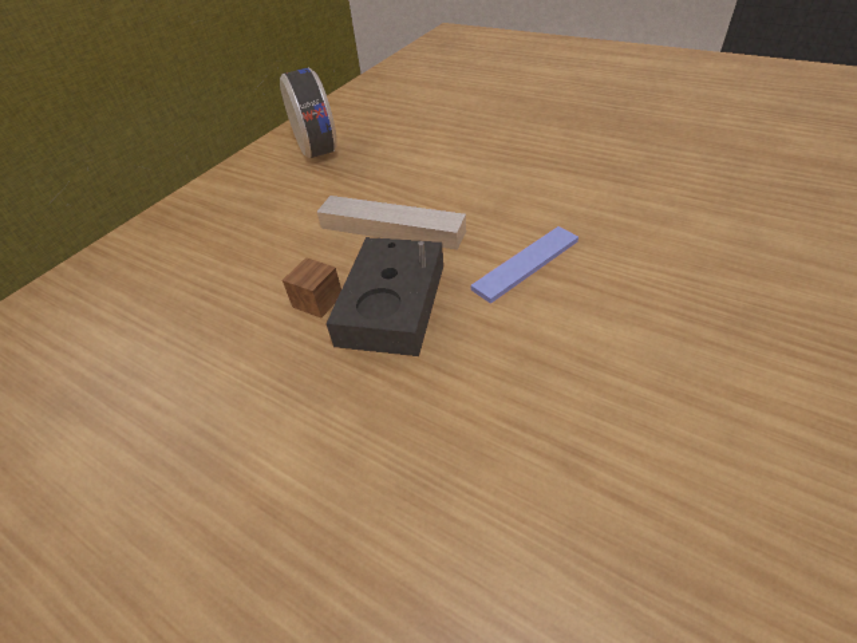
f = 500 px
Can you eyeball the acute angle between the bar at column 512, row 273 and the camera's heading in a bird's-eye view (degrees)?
54
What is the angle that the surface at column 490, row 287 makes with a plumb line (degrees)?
89
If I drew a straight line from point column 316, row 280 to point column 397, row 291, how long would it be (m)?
0.061
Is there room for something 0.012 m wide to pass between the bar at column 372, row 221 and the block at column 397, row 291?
Yes
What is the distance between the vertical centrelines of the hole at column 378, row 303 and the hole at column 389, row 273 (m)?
0.032
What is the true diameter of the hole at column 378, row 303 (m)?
0.032
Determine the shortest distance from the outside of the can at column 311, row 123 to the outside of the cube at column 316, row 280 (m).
0.183
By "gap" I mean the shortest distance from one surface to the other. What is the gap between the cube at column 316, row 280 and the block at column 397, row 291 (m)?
0.010
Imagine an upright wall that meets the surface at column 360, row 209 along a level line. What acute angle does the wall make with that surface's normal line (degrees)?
0
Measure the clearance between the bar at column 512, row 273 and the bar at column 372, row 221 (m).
0.044
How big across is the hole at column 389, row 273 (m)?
0.013
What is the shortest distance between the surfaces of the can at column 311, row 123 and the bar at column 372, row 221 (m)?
0.086
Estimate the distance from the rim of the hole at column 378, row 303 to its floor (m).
0.005
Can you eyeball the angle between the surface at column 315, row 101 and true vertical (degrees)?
37
